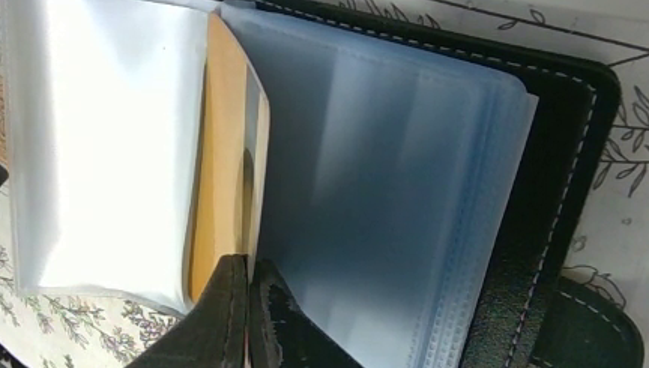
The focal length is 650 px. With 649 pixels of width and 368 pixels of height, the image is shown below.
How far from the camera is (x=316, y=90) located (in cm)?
13.7

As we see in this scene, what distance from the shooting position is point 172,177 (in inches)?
6.73

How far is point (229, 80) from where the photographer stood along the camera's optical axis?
0.480 feet

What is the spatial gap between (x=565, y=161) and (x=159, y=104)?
0.323 ft

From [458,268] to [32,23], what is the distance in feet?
0.410

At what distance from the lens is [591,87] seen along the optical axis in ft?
0.366

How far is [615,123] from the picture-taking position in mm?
116

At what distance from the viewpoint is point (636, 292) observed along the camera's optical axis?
12.4 cm

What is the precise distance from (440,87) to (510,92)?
1.3cm

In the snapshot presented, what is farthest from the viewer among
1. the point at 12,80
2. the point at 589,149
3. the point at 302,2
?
the point at 12,80

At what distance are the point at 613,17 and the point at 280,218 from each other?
0.079 m

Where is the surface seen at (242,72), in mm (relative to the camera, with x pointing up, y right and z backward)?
(24, -18, -139)

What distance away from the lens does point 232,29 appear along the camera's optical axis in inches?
5.68

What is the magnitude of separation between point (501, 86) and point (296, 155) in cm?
4.8

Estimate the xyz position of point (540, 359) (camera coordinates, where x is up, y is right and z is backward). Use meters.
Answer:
(-0.035, 0.043, -0.134)

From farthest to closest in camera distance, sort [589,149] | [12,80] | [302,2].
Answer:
[12,80], [302,2], [589,149]

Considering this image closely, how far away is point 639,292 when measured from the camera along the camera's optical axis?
123 millimetres

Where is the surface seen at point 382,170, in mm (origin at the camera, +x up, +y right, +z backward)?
(3, 11, -134)

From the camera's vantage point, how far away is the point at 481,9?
12.1 centimetres

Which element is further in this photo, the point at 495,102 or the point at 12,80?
the point at 12,80

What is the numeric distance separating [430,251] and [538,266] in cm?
2.0

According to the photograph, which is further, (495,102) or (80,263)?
(80,263)

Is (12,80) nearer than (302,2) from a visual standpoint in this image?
No
